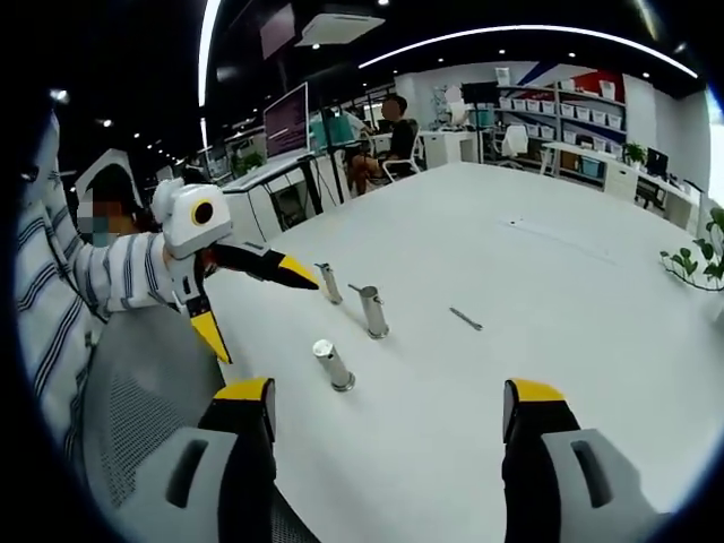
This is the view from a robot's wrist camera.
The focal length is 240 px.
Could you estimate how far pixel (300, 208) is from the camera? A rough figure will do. 244 cm.
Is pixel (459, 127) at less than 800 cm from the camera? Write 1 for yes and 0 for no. 1
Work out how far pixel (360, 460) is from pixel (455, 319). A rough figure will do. 19 cm.
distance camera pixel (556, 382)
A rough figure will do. 18 cm.
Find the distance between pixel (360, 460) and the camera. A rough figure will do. 16 cm.
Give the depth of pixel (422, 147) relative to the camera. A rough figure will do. 331 cm.
